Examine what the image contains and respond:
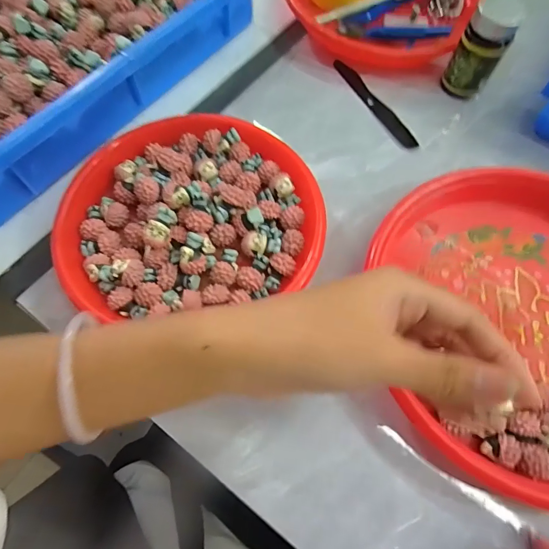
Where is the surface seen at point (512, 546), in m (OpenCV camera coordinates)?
(0.141, 0.161, 0.217)

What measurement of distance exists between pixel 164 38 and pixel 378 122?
0.204 m

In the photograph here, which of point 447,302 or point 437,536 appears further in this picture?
point 437,536

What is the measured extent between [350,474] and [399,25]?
0.440 meters

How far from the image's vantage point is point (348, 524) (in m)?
0.224

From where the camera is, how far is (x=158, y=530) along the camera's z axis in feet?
1.077

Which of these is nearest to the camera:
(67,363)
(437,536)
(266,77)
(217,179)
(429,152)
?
(67,363)

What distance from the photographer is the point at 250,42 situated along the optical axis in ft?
1.273

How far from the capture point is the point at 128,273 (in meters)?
0.254

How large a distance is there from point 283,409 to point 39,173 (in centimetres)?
26.6

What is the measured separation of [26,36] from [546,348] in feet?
1.612

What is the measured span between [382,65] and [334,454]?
1.214ft

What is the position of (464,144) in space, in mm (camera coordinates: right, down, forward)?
(177, -121, 341)

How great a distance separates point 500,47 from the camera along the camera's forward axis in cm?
32.3

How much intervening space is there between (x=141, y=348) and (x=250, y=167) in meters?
0.201

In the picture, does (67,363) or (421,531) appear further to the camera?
(421,531)

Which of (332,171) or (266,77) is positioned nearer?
(332,171)

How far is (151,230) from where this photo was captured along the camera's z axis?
0.848ft

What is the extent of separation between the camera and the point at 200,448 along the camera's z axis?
23.9 cm

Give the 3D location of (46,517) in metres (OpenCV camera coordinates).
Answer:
(-0.219, 0.234, 0.353)

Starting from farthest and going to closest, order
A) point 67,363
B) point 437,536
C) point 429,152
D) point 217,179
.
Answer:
1. point 429,152
2. point 217,179
3. point 437,536
4. point 67,363

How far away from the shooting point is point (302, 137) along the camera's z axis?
34.4 centimetres

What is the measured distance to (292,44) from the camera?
393 millimetres
